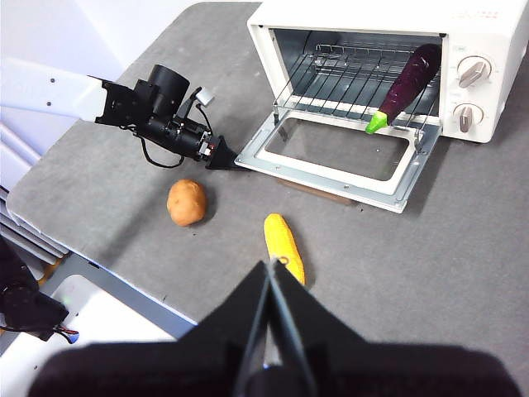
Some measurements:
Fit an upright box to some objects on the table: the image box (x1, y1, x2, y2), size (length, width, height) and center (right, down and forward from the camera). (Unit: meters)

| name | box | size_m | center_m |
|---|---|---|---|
| orange-brown potato | [167, 179, 207, 227] | [0.070, 0.057, 0.055] | [-0.124, 0.015, 0.631] |

